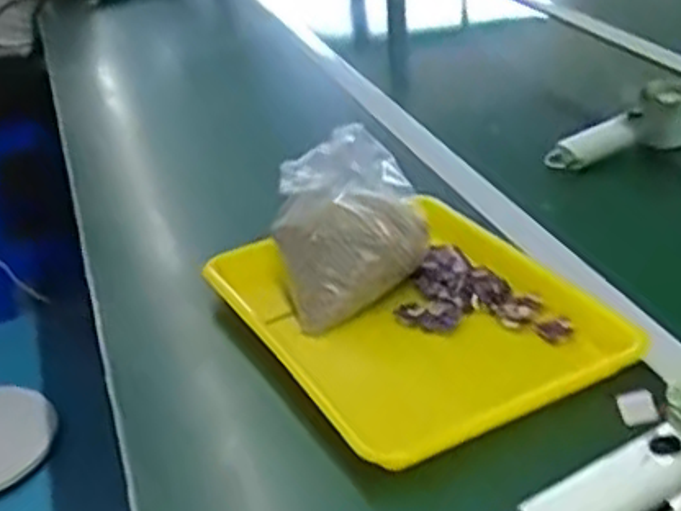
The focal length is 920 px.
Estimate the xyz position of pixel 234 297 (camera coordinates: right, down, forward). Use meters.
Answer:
(-0.096, 0.038, 0.837)

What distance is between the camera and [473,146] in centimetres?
179.6

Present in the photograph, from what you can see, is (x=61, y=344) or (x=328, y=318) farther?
(x=61, y=344)

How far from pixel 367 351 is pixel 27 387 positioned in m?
1.419

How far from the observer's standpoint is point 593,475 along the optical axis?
565 mm

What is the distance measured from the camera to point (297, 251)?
2.670ft

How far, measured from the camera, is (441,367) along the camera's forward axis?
0.700 m

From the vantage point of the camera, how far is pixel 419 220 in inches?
32.19

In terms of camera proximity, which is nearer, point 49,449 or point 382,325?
point 382,325

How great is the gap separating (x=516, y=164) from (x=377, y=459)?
120.9 centimetres

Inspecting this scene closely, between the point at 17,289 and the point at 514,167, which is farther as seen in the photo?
the point at 17,289

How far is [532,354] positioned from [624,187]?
394mm

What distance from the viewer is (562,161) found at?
3.358 feet

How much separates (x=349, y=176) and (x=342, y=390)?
8.42 inches

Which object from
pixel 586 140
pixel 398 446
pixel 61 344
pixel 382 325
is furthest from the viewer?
pixel 61 344

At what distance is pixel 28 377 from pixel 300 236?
1.368 metres

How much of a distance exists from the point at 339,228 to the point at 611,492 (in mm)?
333

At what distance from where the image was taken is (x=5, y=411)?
1822 millimetres

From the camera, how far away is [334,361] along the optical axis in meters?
0.733

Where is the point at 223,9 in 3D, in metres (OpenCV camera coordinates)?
(-0.324, -0.682, 2.557)

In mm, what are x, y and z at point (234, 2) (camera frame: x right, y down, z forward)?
(-290, -695, 2538)

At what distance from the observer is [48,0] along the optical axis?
1.940 meters

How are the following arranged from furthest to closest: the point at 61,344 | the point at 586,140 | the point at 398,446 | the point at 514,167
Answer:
the point at 61,344, the point at 514,167, the point at 586,140, the point at 398,446
